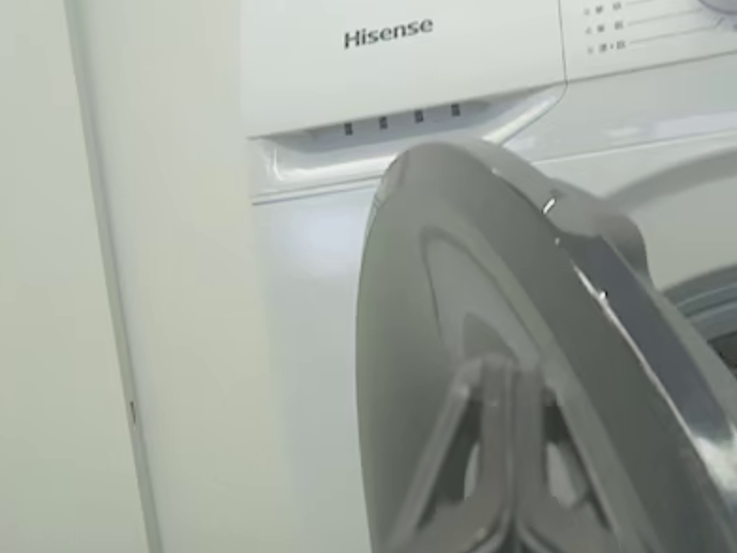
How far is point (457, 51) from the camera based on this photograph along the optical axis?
1.621 feet

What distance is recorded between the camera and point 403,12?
0.51m

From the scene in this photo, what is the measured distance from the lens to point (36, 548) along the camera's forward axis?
3.963 feet

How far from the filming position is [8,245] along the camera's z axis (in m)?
1.19

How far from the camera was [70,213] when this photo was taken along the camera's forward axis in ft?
4.26

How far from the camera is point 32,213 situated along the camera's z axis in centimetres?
123.7

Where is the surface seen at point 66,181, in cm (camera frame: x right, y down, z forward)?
(-39.9, -12.6, 129.7)

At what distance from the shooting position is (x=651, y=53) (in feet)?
1.48

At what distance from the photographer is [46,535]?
122.1 cm

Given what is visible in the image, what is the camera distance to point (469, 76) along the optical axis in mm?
491
